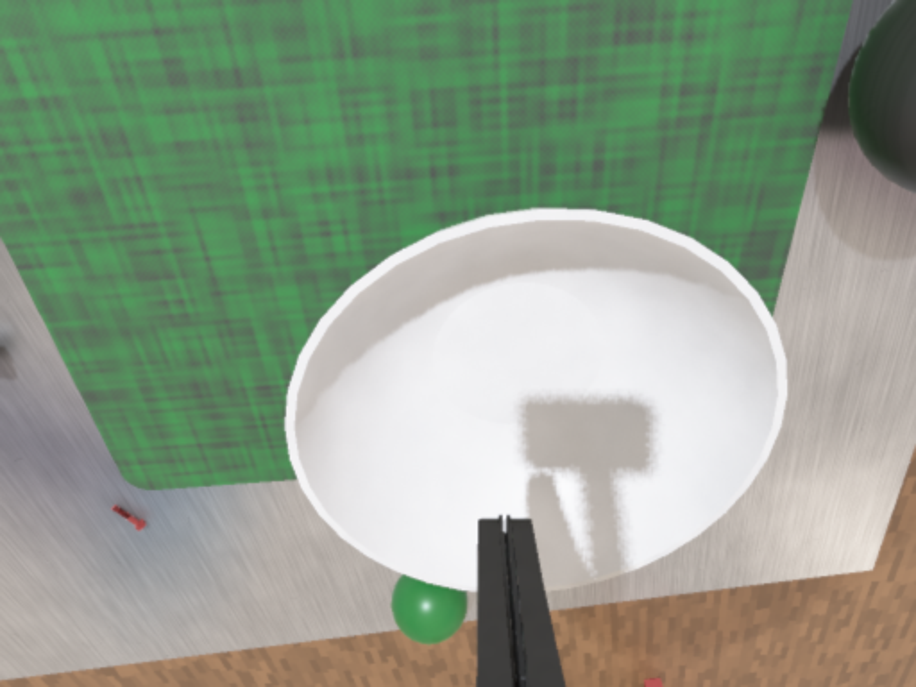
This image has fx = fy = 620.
what's the side-to-side gap from the fingers to the ball at pixel (428, 609)
=> left by 2.4 cm
How far forward must the end effector still travel before its fingertips draw level with the point at (61, 24)?
=> around 12.3 cm
How far left or right should I steer the arm to line up with the bowl at pixel (537, 396)?
=> right by 2.5 cm
Relative to my fingertips, how far to the side is the bolt at pixel (129, 517)?
=> left by 16.9 cm
fingers to the point at (15, 206) how far
=> around 20.7 cm
